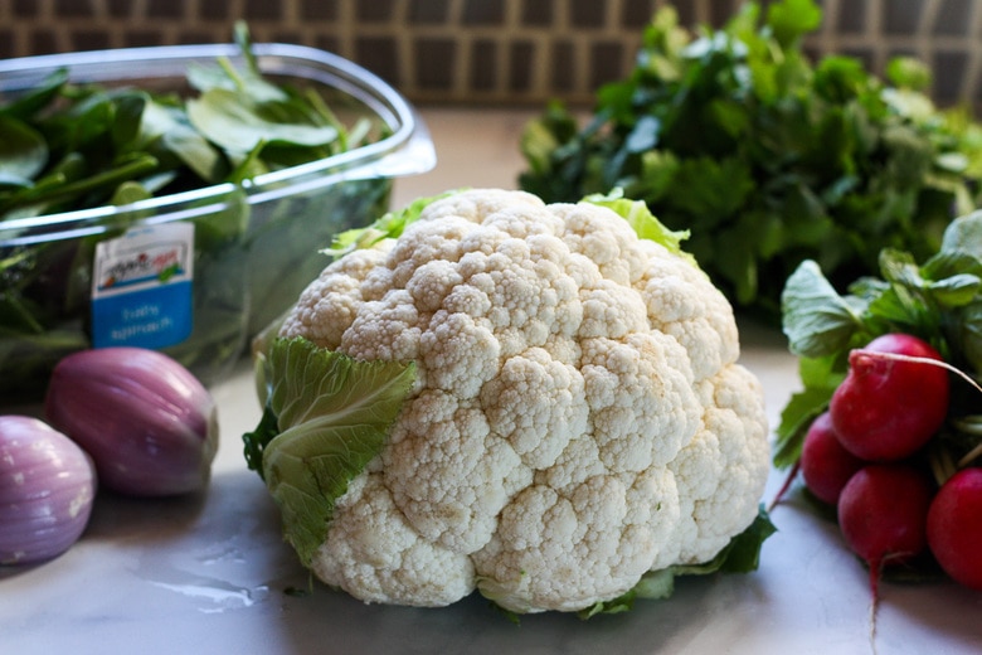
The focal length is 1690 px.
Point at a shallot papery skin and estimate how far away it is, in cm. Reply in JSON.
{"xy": [136, 420], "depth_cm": 56.1}
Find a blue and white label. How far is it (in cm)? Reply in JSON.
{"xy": [144, 287], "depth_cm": 60.3}
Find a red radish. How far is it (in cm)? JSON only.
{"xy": [885, 515], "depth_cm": 54.2}
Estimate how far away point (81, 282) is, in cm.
59.6
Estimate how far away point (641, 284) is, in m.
0.540
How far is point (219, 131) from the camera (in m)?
0.648
